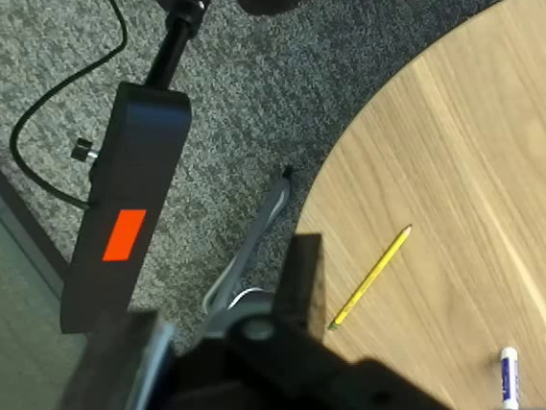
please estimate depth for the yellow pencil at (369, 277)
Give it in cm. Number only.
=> 81.6
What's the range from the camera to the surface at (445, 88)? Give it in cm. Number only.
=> 67.6
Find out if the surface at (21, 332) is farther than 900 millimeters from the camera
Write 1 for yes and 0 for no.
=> 1
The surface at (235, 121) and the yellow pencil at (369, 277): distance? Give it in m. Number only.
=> 0.883
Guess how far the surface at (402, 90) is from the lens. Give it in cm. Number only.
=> 69.0
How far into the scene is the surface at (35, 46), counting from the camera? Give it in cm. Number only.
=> 167.5
